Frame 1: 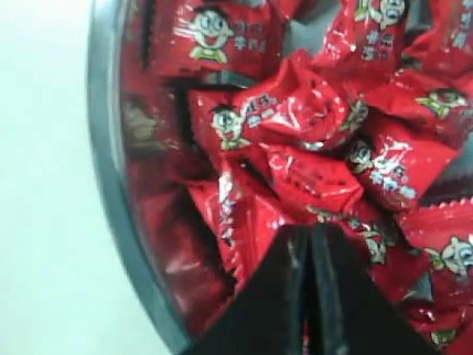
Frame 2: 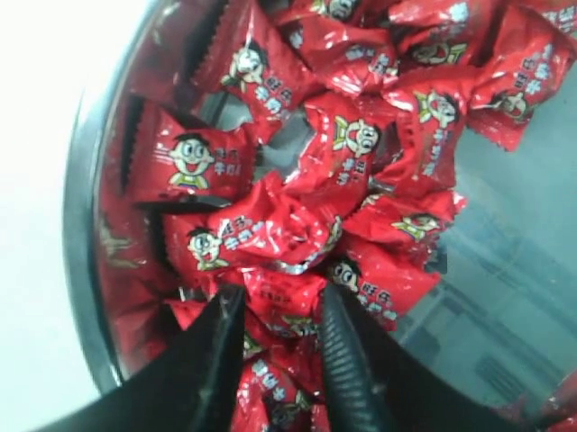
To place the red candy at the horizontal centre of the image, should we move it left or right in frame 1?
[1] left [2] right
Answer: 1
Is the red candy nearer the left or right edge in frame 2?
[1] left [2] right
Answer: 2
